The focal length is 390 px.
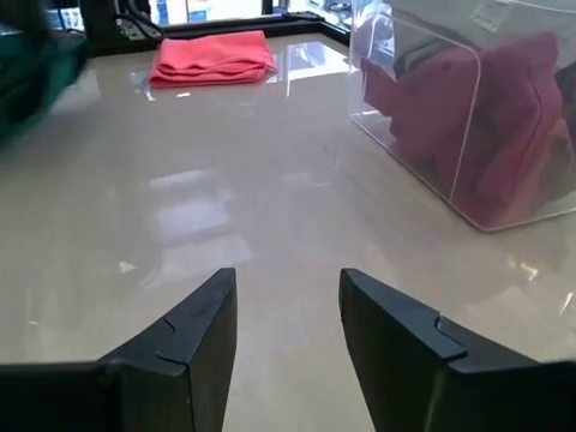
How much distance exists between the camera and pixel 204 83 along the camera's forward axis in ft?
1.629

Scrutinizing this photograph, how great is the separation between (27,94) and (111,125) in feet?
0.276

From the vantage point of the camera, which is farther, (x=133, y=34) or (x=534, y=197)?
(x=133, y=34)

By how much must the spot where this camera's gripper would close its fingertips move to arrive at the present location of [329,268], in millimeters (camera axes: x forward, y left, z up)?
(147, -24, -14)

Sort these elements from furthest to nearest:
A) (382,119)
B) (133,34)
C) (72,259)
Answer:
(133,34)
(382,119)
(72,259)

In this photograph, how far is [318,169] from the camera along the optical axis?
34.9 centimetres

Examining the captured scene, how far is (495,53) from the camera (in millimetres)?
242

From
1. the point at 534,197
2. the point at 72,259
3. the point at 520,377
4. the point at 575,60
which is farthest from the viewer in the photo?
the point at 534,197

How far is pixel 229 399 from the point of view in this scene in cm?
18.5

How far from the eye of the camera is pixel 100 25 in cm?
55.8

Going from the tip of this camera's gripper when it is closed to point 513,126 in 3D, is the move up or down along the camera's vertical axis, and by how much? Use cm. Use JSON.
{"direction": "up", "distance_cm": 7.2}

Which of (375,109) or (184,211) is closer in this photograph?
(184,211)

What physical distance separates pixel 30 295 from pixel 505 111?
11.90 inches

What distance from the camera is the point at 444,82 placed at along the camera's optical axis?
0.286 m

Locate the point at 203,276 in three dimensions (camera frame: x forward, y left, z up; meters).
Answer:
(0.244, 0.053, -0.038)

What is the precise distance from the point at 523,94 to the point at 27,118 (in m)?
0.382

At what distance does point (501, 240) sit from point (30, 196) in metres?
0.353

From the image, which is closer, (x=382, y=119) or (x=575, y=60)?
(x=575, y=60)

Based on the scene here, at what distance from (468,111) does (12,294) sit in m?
0.309

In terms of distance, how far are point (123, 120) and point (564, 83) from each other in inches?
14.64

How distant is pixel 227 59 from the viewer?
534 millimetres

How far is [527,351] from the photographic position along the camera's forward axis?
219 millimetres

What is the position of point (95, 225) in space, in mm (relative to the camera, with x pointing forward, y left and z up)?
(277, 139, -6)

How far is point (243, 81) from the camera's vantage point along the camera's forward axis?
1.662 ft

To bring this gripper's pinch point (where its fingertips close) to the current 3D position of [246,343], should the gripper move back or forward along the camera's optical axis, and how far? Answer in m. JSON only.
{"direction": "forward", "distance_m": 0.100}

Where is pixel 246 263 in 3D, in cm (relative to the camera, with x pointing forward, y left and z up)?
(25.6, 2.7, -3.1)

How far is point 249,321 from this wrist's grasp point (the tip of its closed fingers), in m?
0.121
